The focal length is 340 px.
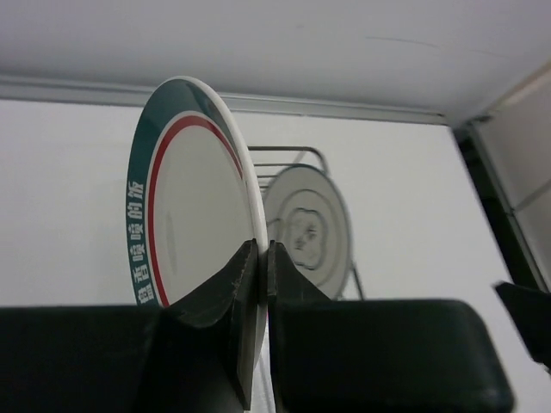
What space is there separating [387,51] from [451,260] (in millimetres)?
431

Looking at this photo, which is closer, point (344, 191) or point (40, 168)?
point (40, 168)

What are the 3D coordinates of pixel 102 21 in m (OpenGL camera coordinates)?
(-0.253, 0.266, -0.478)

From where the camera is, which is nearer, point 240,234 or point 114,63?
point 240,234

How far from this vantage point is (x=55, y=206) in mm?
455

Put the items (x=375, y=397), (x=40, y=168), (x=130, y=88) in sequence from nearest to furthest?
(x=375, y=397)
(x=40, y=168)
(x=130, y=88)

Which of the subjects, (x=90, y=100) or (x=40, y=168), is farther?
(x=90, y=100)

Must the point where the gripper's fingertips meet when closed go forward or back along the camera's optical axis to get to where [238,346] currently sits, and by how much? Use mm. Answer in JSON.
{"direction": "back", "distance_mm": 72}

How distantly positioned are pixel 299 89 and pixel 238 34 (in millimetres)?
188

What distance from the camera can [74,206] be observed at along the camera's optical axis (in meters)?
0.464

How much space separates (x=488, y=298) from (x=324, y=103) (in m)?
0.517

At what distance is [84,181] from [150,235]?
30.6cm

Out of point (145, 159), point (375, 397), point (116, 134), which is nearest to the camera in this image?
point (375, 397)

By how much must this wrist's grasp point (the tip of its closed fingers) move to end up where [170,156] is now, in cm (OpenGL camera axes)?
(-6.2, 5.1, -6.6)

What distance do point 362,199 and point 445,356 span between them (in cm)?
63.6

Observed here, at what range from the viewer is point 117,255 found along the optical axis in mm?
461

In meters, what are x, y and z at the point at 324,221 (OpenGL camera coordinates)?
(0.053, -0.017, -0.393)

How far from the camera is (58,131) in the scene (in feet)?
1.627

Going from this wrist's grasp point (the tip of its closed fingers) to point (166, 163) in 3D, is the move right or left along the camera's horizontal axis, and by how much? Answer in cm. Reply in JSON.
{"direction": "left", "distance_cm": 6.7}

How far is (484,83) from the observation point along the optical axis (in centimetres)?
82.5

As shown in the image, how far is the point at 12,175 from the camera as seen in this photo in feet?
1.485

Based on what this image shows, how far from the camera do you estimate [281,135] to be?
0.638 m

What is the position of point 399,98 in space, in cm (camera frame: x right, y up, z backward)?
(28.8, 26.0, -80.4)

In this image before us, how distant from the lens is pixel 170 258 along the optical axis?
0.226m

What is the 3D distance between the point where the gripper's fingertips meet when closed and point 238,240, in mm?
25

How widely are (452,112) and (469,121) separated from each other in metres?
0.106

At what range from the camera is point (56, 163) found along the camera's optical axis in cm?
47.7
